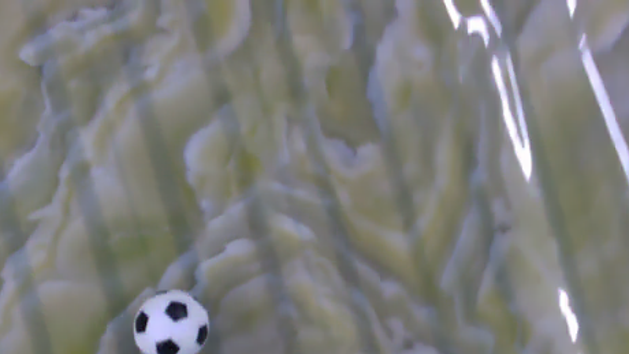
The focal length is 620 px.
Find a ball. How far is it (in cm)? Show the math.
Pixel: (172, 330)
Endpoints: (144, 304), (197, 351)
Size in the image = sqrt((197 - 144)^2 + (351 - 304)^2) = 71 px
Physical size ≈ 3.4 cm
Depth = focal length * physical size / size in the image = 620 * 3.4 / 71 = 29.7 cm
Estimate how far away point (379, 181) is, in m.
0.332
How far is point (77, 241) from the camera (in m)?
0.314
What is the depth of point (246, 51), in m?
0.326
